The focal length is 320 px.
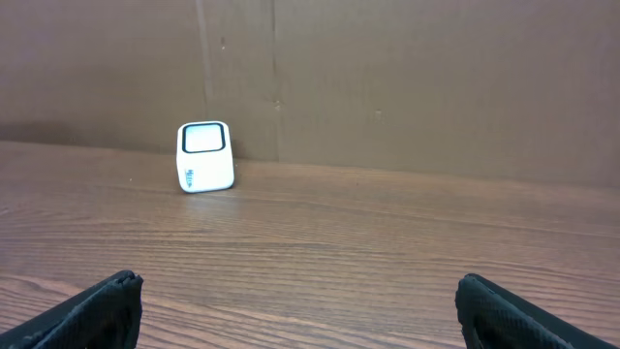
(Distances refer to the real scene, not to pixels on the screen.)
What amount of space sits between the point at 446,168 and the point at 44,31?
860mm

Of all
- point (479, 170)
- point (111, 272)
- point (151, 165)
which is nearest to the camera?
point (111, 272)

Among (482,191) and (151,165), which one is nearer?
(482,191)

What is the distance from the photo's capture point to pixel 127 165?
2.095 feet

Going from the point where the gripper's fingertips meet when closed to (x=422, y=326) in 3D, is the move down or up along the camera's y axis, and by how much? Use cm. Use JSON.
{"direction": "down", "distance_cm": 11.1}

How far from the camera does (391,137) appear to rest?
1.957ft

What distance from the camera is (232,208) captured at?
488mm

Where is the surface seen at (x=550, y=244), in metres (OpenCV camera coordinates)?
(0.322, 0.095, 0.411)

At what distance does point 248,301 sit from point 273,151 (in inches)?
14.80

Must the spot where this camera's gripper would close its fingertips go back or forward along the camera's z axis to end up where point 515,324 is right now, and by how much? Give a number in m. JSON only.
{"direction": "back", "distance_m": 0.024}

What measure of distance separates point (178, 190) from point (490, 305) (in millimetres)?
533

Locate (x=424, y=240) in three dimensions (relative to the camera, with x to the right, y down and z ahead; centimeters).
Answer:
(15.7, 9.0, 41.7)

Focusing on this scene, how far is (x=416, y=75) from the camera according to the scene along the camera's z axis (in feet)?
1.779

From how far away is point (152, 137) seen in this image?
699 millimetres

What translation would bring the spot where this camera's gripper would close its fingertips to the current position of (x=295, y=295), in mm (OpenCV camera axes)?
(-12, 94, 237)

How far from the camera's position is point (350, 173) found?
612 millimetres

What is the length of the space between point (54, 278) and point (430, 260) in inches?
17.19

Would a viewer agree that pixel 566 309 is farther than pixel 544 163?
No

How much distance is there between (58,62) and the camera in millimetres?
669

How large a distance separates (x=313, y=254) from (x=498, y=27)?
0.454 metres

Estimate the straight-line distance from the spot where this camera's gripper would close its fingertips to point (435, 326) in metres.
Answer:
0.262

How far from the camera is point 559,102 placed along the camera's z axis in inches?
20.42

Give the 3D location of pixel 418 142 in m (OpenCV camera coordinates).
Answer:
(0.211, -0.057, 0.592)

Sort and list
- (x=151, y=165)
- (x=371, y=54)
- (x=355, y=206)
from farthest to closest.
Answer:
(x=151, y=165) > (x=371, y=54) > (x=355, y=206)

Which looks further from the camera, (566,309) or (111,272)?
(111,272)

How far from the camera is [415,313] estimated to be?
311 millimetres

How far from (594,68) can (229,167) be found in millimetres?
605
